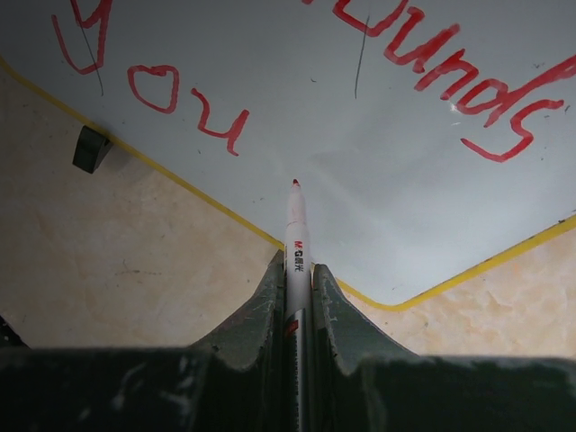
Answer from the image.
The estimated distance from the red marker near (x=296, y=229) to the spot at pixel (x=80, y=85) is 0.16 m.
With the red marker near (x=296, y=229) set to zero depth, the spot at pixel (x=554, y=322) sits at 0.15 m.
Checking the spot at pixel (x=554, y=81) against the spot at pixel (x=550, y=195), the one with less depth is the spot at pixel (x=554, y=81).
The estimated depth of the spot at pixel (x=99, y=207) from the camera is 0.28 m.
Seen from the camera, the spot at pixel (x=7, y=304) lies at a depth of 0.29 m.
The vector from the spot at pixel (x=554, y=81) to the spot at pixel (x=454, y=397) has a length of 0.14 m.
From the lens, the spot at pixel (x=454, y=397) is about 0.03 m away.
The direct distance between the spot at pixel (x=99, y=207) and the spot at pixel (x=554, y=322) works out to 0.37 m.
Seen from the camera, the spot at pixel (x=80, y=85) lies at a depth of 0.23 m.
